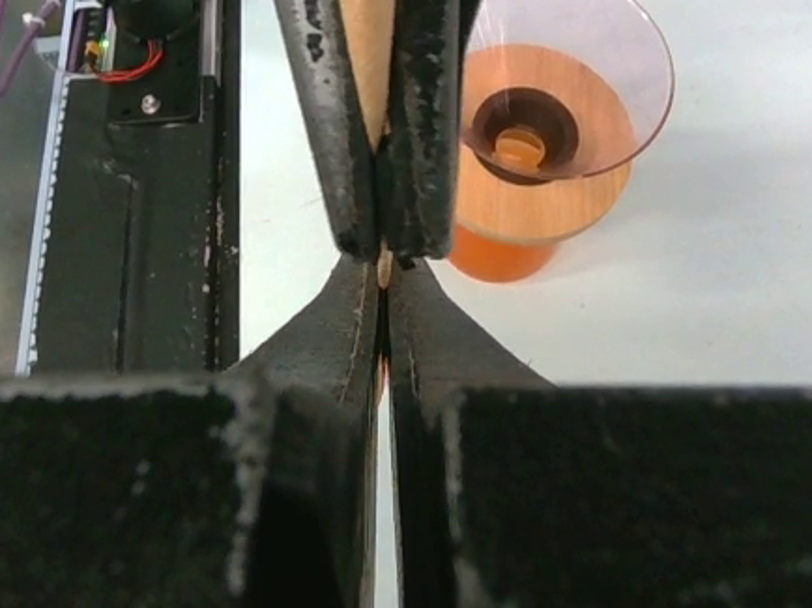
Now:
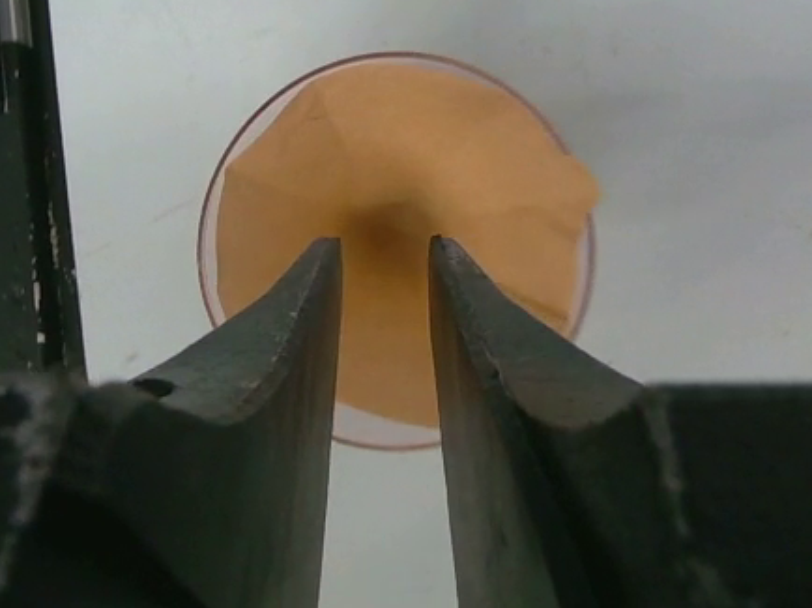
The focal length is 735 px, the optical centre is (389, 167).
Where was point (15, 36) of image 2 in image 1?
[213, 73]
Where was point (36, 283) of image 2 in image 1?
[207, 246]
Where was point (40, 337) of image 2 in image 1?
[205, 288]
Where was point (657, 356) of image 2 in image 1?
[719, 329]
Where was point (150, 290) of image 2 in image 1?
[299, 256]
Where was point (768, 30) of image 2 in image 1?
[781, 92]
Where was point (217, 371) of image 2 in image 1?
on the gripper
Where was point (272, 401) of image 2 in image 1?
on the gripper
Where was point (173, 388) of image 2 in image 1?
on the gripper
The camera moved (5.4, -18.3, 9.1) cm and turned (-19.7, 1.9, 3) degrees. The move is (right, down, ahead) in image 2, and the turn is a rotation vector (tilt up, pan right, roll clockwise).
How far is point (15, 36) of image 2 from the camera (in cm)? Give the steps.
Same point in image 1: (213, 73)
Lens distortion: small
With the camera's turn undone = (213, 73) rotated by (19.7, -1.9, -3) degrees = (153, -198)
Disparity in y = -198 − 36 = -234 px
Pixels from centre = -198 − 167 = -365 px
Depth = (focal length × move down − pixels from centre × move ahead) / disparity = (735 × (-18.3) − (-365) × 9.1) / (-234) = (-13450.5 − (-3321.5)) / (-234) = -10129 / (-234) = 43.3 cm
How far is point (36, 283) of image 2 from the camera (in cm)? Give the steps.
Same point in image 1: (207, 246)
Lens distortion: small
With the camera's turn undone = (207, 246) rotated by (19.7, -1.9, -3) degrees = (174, 0)
Disparity in y = 0 − 283 = -283 px
Pixels from centre = 0 − 167 = -167 px
Depth = (focal length × move down − pixels from centre × move ahead) / disparity = (735 × (-18.3) − (-167) × 9.1) / (-283) = (-13450.5 − (-1519.7)) / (-283) = -11930.8 / (-283) = 42.2 cm
